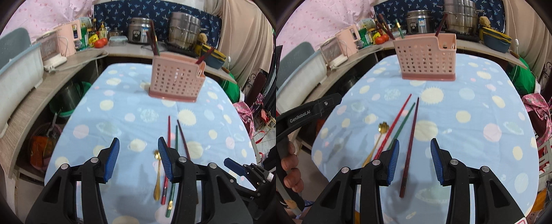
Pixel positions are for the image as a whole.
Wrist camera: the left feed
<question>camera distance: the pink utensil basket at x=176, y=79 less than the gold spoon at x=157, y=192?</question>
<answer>nope</answer>
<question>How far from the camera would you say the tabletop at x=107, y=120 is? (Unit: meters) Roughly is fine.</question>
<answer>Around 0.29 meters.</answer>
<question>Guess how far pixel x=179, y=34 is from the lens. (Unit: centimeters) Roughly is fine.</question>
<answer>It's roughly 61 centimeters from the lens.</answer>
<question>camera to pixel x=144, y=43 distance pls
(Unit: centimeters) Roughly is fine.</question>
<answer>About 79 centimeters from the camera.</answer>
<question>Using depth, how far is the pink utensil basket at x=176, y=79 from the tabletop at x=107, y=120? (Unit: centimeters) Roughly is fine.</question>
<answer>Best guess: 24 centimeters.</answer>
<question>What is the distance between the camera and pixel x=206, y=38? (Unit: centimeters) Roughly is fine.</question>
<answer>Close to 66 centimeters.</answer>
